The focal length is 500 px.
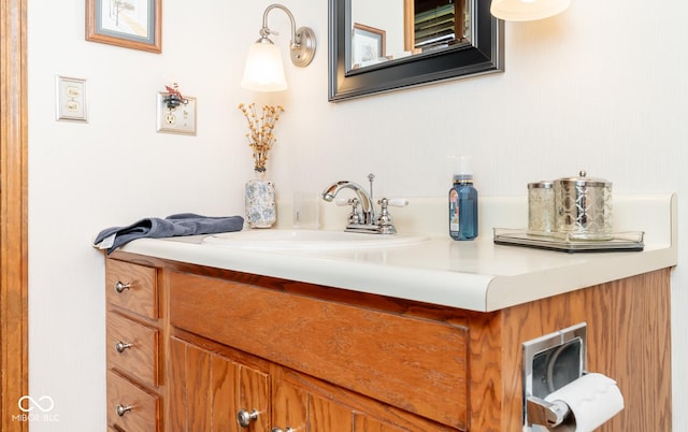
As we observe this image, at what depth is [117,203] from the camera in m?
1.49

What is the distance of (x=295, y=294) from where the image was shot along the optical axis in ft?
2.58

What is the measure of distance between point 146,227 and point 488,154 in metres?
0.87

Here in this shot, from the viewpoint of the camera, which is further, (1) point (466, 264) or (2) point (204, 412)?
(2) point (204, 412)

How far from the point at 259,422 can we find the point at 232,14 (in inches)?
54.3

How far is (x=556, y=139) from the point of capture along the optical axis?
42.1 inches

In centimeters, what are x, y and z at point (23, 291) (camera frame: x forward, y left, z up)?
(133, 86, -20)

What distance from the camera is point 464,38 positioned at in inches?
47.0

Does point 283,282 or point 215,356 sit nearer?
point 283,282

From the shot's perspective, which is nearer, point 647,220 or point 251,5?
point 647,220

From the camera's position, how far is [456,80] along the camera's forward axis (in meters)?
1.23

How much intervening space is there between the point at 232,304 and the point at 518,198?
25.8 inches

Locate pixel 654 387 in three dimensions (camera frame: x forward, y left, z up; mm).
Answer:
(866, -538, -297)

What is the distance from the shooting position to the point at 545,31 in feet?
3.56

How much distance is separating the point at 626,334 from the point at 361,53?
3.37 feet

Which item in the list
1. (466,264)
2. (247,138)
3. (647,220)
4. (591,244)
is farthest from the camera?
(247,138)

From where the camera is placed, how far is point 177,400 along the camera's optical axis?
109 centimetres

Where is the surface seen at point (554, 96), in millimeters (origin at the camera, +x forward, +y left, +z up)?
(1070, -451, 257)

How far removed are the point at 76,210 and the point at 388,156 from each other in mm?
895

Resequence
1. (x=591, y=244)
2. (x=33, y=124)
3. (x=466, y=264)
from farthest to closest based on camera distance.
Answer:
(x=33, y=124) > (x=591, y=244) > (x=466, y=264)

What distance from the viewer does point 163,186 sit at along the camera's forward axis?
158cm

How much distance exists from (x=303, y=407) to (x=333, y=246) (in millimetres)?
275

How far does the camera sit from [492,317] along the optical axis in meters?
0.54
